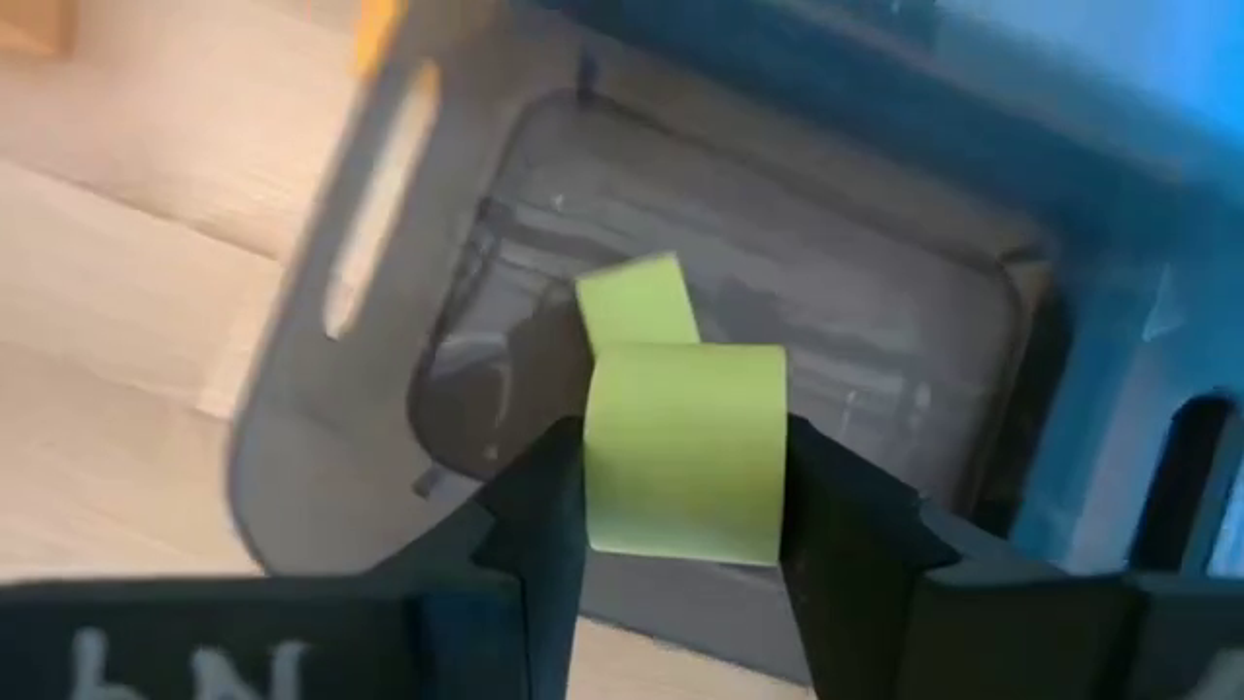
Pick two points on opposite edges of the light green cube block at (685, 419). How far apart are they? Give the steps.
Real size ≈ 3.5 cm
Endpoints: (680, 556), (688, 344)
Size in pixels = sqrt((688 - 680)^2 + (556 - 344)^2) = 212 px
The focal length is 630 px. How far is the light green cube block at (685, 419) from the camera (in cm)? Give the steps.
Distance = focal length * real size / size in pixels = 630 * 3.5 / 212 = 10.4 cm
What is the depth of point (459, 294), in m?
0.185
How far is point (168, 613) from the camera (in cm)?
3.3
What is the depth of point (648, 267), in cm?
17.6
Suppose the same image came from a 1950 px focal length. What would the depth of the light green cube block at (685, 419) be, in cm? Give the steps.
Distance = focal length * real size / size in pixels = 1950 * 3.5 / 212 = 32.2 cm
